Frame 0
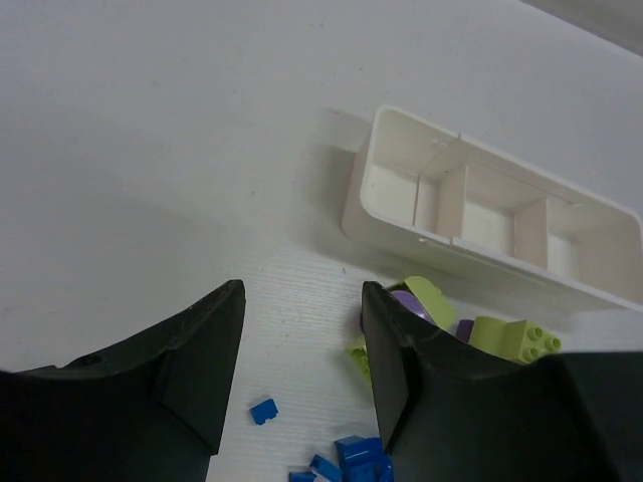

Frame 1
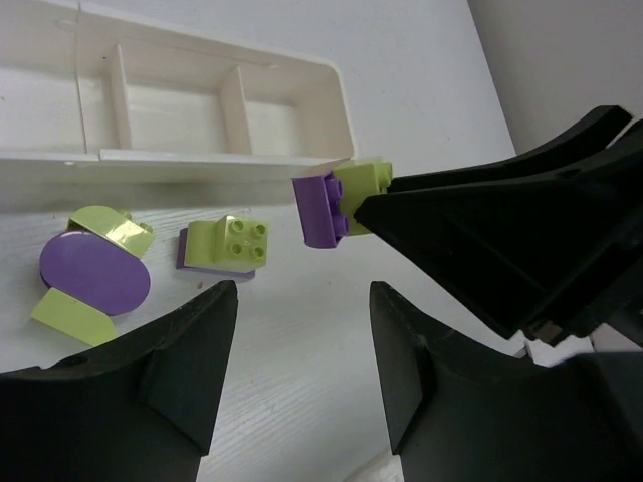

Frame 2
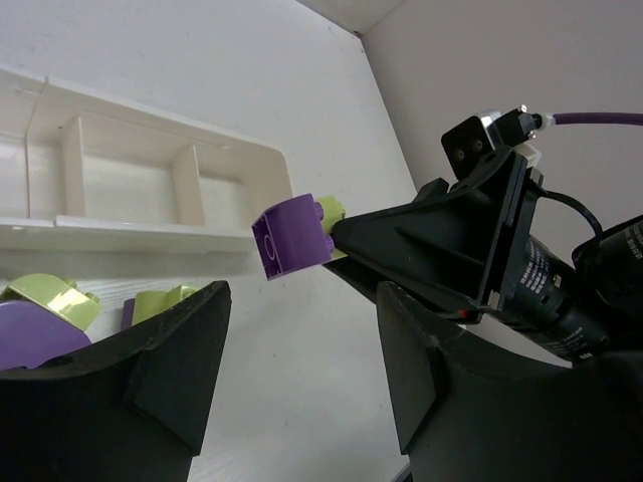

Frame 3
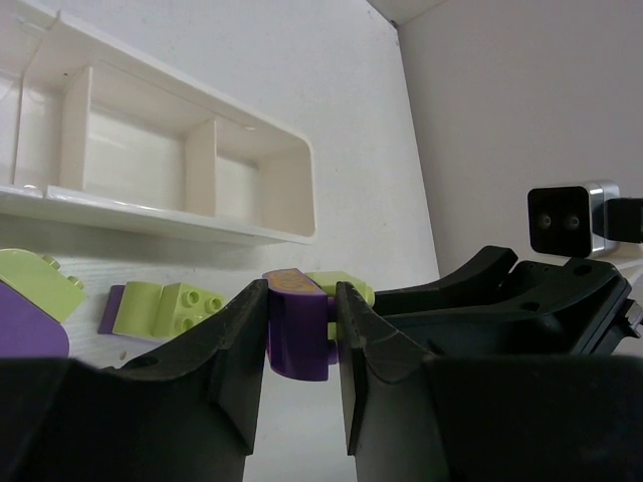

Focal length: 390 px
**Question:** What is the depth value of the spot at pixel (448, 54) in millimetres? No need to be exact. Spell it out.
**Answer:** Seven hundred thirty-one millimetres.

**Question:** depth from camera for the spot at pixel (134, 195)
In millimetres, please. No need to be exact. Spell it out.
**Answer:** Two hundred sixty-eight millimetres.

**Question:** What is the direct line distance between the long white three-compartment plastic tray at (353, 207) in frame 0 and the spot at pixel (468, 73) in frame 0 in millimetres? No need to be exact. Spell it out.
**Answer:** Two hundred sixty-five millimetres.

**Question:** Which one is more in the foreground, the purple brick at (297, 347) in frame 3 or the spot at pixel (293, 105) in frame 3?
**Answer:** The purple brick at (297, 347) in frame 3.

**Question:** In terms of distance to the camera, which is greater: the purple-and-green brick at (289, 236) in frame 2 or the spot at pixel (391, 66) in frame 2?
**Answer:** The spot at pixel (391, 66) in frame 2.

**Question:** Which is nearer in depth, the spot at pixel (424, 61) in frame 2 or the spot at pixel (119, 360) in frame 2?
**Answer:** The spot at pixel (119, 360) in frame 2.

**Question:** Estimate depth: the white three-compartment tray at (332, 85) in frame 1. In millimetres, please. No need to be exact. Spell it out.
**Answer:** Three hundred forty-six millimetres.

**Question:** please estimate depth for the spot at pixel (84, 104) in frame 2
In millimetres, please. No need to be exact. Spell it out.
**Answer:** Two hundred fifty-seven millimetres.

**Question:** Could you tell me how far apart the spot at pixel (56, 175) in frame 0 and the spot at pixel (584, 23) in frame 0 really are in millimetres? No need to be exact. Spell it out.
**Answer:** Six hundred seventy-six millimetres.

